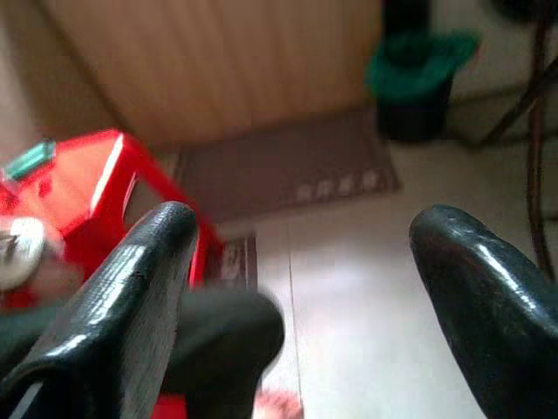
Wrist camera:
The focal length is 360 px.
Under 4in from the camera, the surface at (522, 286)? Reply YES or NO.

YES

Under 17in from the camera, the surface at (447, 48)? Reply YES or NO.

NO

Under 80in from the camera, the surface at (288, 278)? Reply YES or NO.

YES

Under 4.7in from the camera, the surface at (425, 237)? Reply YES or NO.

YES

